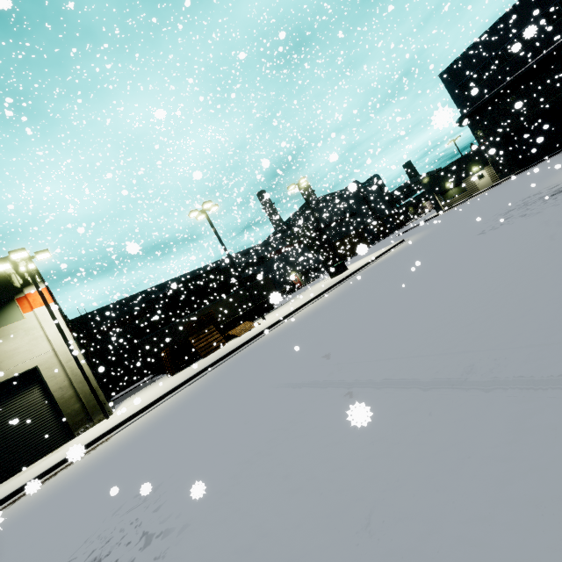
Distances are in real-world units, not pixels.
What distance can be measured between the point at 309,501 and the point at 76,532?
4553mm

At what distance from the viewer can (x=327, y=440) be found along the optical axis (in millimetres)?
3305

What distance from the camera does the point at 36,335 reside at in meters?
16.0

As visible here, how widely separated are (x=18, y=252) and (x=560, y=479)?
19816 millimetres

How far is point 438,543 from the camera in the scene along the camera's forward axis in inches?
67.6

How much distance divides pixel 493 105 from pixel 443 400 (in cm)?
4263

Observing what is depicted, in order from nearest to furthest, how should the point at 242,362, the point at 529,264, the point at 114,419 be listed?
the point at 529,264, the point at 242,362, the point at 114,419

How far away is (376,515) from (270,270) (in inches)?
1987

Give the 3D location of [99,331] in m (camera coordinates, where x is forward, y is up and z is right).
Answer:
(36.09, -6.49, -23.29)

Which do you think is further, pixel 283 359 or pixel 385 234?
pixel 385 234

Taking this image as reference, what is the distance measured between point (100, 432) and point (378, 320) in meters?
12.4

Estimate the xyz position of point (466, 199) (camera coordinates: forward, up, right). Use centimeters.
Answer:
(3538, 1023, 2338)

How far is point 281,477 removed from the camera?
10.2 ft

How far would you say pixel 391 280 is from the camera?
1102 centimetres

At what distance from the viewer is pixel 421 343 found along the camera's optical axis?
14.3 feet

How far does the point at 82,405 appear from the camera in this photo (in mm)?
16094

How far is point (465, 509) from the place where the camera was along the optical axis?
1.80 m

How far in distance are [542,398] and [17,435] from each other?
21.3 metres

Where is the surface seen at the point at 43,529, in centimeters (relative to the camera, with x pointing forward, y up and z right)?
(548, -484, -464)

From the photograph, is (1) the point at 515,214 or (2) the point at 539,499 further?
(1) the point at 515,214

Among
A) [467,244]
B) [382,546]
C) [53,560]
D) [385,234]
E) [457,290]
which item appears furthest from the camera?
[385,234]

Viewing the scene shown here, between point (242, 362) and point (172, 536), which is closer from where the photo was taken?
point (172, 536)

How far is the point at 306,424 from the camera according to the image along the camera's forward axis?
3887mm
